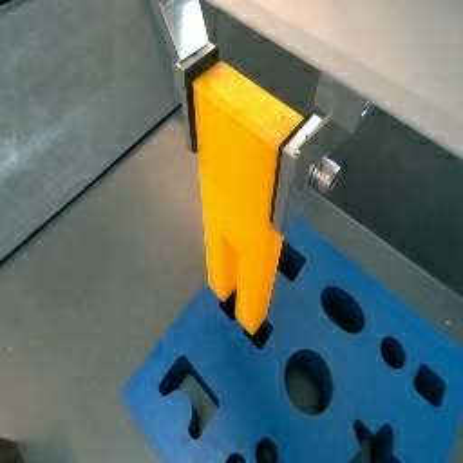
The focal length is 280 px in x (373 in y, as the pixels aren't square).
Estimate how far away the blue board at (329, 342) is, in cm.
25.8
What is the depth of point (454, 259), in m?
0.32
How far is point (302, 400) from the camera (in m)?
0.28
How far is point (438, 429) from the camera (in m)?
0.23
